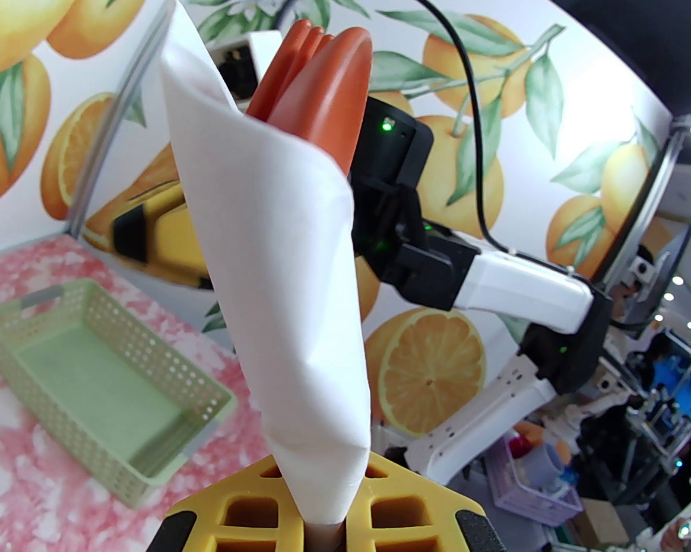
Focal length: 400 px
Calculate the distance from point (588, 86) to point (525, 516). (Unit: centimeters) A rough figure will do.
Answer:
91 centimeters or so.
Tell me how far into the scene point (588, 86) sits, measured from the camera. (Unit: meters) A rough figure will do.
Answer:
0.59 meters from the camera.
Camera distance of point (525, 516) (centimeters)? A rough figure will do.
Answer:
Maybe 69 centimeters.
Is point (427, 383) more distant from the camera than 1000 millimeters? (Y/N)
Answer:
N
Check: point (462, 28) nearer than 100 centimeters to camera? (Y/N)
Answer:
Y
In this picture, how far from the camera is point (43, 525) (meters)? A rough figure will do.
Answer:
I'd say 0.24 meters.
